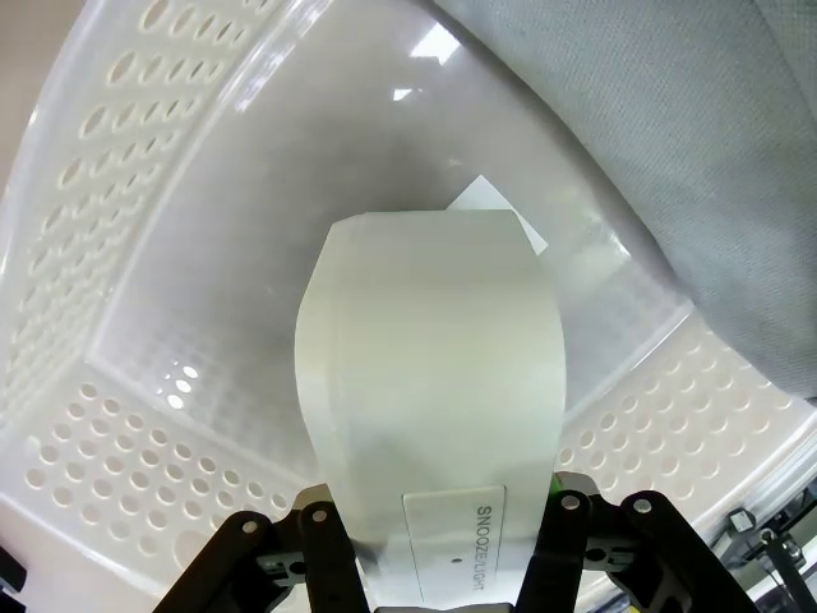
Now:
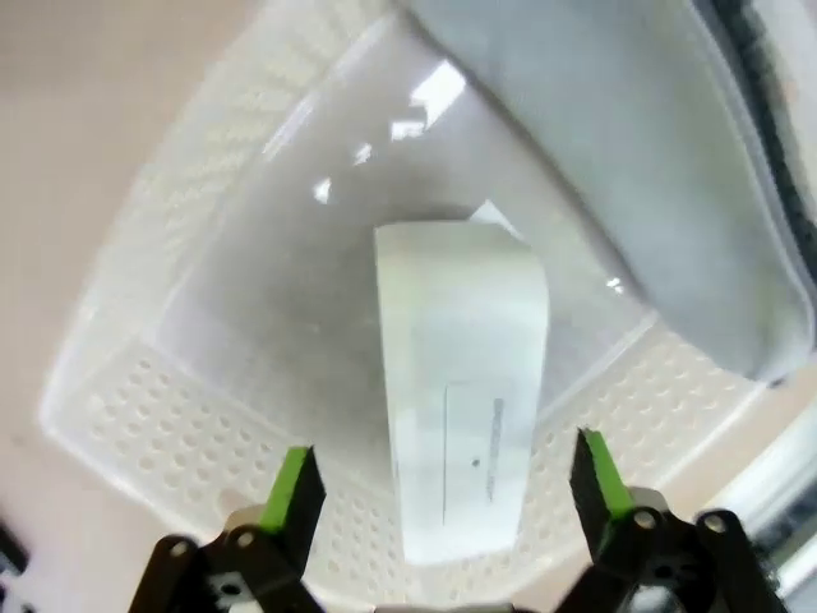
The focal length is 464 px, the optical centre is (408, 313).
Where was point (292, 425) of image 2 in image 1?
[263, 446]
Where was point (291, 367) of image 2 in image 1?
[252, 386]
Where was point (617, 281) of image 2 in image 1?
[644, 266]
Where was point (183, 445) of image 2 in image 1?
[134, 484]
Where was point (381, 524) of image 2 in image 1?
hidden
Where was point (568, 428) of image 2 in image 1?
[587, 444]
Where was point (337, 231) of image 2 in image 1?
[286, 224]
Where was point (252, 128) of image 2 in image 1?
[147, 107]
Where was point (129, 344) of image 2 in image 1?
[69, 370]
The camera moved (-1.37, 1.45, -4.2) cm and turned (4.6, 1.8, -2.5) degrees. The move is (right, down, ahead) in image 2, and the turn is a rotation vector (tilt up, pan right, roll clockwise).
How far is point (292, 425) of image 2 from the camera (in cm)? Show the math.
In image 1: (263, 446)
Lens distortion: too large to triangulate
Depth ≈ 22.6 cm
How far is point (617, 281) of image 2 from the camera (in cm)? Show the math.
In image 1: (644, 266)
Lens distortion: too large to triangulate
Depth ≈ 20.5 cm
